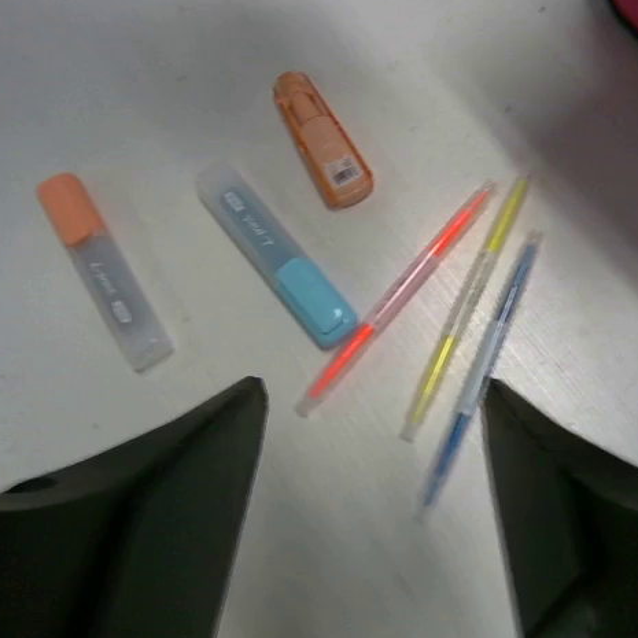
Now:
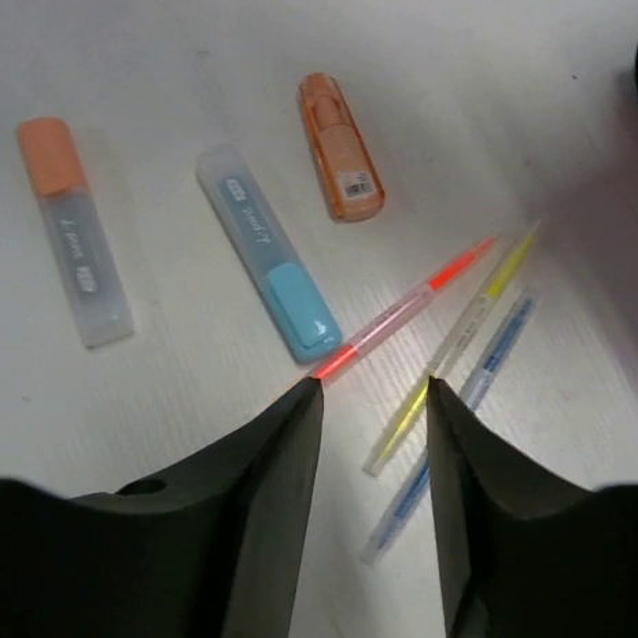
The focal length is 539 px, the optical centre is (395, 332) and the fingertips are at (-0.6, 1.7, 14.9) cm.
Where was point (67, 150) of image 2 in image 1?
[82, 199]
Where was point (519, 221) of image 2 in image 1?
[509, 170]
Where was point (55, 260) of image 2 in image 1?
[92, 299]
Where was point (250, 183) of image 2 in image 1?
[246, 191]
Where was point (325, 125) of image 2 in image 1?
[304, 120]
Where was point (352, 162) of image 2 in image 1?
[335, 150]
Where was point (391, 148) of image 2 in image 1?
[371, 127]
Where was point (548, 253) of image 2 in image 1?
[543, 194]
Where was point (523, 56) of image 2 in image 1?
[486, 2]
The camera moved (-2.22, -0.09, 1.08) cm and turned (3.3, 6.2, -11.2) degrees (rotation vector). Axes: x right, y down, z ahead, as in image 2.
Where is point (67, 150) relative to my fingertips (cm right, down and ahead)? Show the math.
Match in image 1: (82, 199)
Lens distortion: small
Without the rotation = (82, 199) rotated by (-3.3, -6.2, 11.2) degrees = (36, 156)
Parallax in x = 36 − 67 = -31 px
Pixels from centre = 36 − 395 = -359 px
Depth = (focal length × move right − pixels from centre × move ahead) ÷ parallax = (539 × (-2.22) − (-359) × 1.08) ÷ (-31) = (-1196.58 − (-387.72)) ÷ (-31) = -808.86 ÷ (-31) = 26.1 cm
Right of the camera ≈ -16.1 cm
Down from the camera ≈ -9.0 cm
From the fingertips = (right, down, depth) − fingertips = (-16.1, -9.0, 26.1) − (-0.6, 1.7, 14.9) = (-15.5, -10.7, 11.2) cm
Between the fingers? no
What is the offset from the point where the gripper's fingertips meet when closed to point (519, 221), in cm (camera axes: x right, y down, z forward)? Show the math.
Match in image 1: (509, 170)
Lens distortion: small
Without the rotation = (509, 170) rotated by (-3.3, -6.2, 11.2) degrees = (474, 225)
Parallax in x = 474 − 519 = -45 px
Pixels from centre = 474 − 395 = 79 px
Depth = (focal length × move right − pixels from centre × move ahead) ÷ parallax = (539 × (-2.22) − 79 × 1.08) ÷ (-45) = (-1196.58 − 85.32) ÷ (-45) = -1281.9 ÷ (-45) = 28.5 cm
Right of the camera = (x − centre x) × depth ÷ focal length = (519 − 395) × 28.5 ÷ 539 = 6.6 cm
Down from the camera = (y − centre y) × depth ÷ focal length = (221 − 332) × 28.5 ÷ 539 = -5.9 cm
From the fingertips = (right, down, depth) − fingertips = (6.6, -5.9, 28.5) − (-0.6, 1.7, 14.9) = (7.2, -7.6, 13.6) cm
Between the fingers? no
